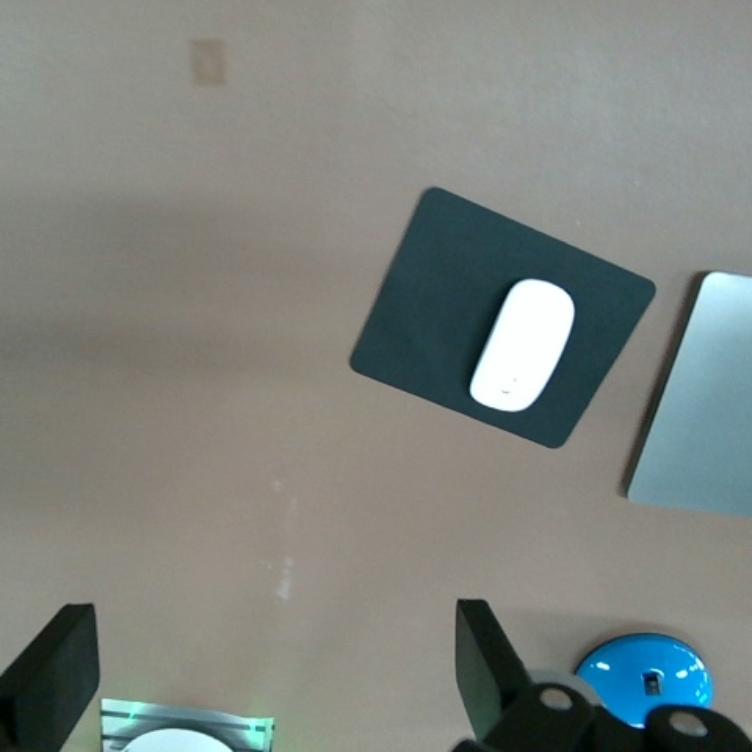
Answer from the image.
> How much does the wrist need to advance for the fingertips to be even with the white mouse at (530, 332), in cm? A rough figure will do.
32 cm.
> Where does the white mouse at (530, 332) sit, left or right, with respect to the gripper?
Easy: right.
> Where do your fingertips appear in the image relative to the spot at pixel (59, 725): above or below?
In the image, the fingertips are above the spot at pixel (59, 725).
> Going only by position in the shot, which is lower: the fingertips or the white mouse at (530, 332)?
The fingertips are lower in the shot.
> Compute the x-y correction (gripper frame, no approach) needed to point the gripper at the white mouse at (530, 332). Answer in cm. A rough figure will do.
Move 18 cm right and 7 cm up.
